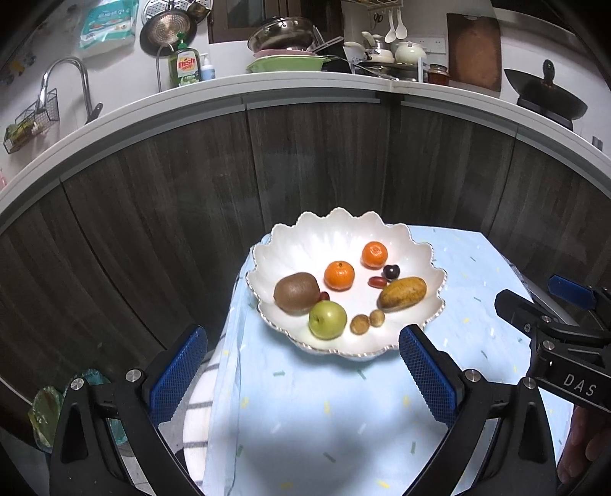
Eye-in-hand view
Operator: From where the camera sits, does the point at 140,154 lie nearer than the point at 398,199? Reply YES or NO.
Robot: YES
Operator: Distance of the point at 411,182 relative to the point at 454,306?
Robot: 45.3 centimeters
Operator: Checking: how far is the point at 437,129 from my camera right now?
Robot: 47.8 centimeters
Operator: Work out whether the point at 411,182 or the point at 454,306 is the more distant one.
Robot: the point at 411,182
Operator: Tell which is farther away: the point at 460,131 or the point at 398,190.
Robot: the point at 398,190
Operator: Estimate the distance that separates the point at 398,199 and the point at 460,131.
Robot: 32.4 centimeters
